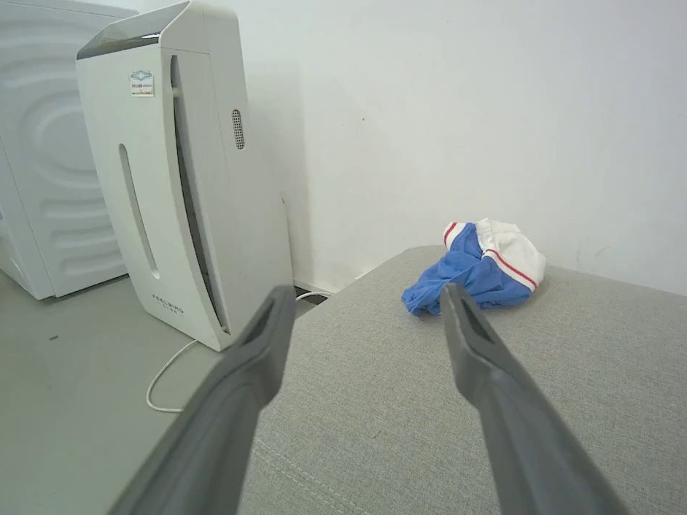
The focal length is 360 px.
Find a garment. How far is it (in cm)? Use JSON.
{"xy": [491, 262], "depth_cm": 40.7}
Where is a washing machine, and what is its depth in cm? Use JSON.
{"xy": [1, 38], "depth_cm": 87.9}
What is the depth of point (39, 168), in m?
1.039
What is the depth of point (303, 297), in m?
1.228
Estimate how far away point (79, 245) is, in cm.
118.3
